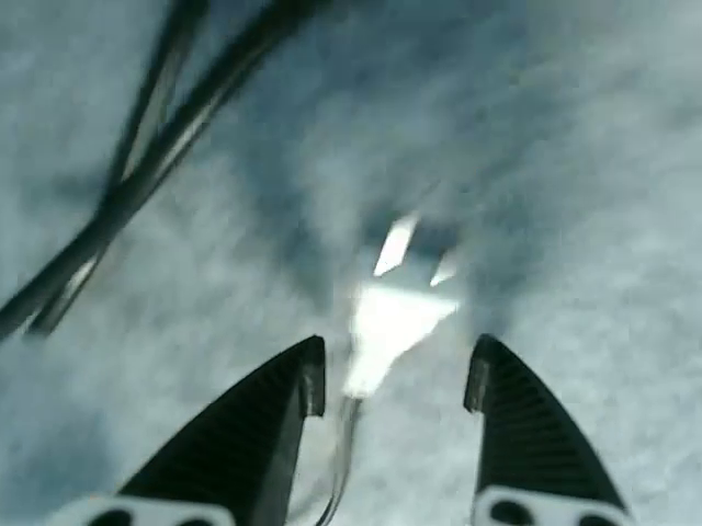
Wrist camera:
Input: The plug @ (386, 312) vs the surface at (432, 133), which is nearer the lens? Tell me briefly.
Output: Looks like the surface at (432, 133).
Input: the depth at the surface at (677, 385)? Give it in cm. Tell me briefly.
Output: About 13.2 centimetres.
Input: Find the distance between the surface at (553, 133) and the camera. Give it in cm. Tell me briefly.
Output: 10.1 centimetres or so.
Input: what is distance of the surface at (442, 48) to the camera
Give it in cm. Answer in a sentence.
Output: I'd estimate 9.4 centimetres.
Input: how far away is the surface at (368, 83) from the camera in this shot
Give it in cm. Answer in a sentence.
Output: I'd say 9.9 centimetres.
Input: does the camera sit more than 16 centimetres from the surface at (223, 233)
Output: no
